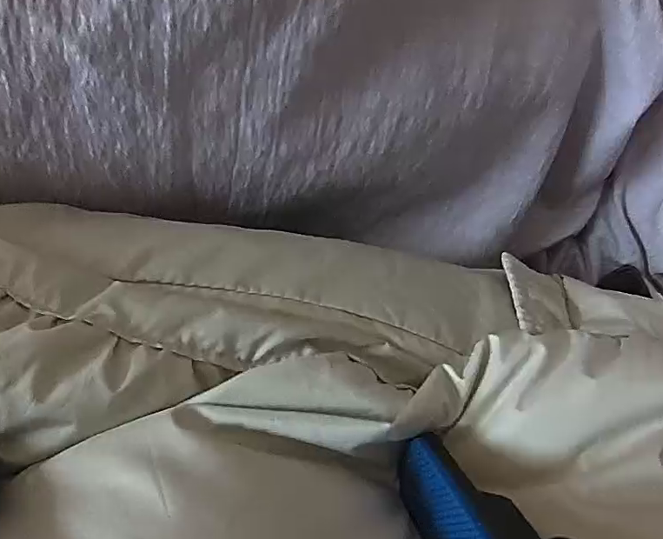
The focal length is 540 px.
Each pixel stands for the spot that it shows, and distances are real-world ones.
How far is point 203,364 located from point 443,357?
51 millimetres

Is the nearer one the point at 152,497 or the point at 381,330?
the point at 152,497

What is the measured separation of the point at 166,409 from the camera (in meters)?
0.093

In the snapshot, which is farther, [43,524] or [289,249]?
[289,249]

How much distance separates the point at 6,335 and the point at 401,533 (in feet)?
0.286

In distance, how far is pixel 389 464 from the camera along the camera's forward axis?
105 millimetres

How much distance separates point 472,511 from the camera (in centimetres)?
8.2

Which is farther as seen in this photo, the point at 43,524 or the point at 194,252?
the point at 194,252

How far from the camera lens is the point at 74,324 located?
91 mm

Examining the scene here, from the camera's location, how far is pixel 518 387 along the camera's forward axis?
10.7 cm

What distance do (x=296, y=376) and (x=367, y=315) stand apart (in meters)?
0.023

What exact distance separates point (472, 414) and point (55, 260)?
0.094 meters

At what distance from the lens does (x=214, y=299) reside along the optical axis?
101 millimetres

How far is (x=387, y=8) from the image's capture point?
10.0cm

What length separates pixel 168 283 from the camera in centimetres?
10.2

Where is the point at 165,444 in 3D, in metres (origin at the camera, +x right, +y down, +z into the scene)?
(-0.029, 0.032, 0.088)

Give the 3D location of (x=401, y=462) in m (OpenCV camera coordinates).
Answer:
(0.016, 0.039, 0.104)

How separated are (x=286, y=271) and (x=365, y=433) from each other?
3.7cm

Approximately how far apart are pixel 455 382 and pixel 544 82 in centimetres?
7.6

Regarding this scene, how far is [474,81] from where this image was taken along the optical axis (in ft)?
0.374

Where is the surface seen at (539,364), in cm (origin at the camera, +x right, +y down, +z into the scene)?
(4.6, 2.0, 10.8)
